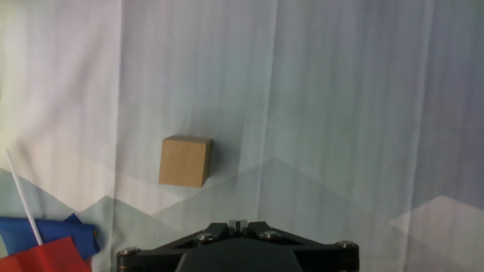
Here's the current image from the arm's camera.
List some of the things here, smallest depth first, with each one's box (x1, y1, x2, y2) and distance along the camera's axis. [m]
- wooden cube: [159, 135, 213, 187]; 0.436 m
- blue fabric flag: [0, 214, 100, 259]; 0.477 m

